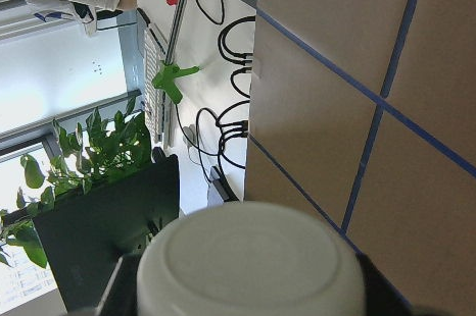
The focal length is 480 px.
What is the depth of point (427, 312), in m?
0.113
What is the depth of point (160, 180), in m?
1.036
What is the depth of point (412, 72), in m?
0.465
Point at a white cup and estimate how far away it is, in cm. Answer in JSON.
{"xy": [250, 274], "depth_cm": 13.2}
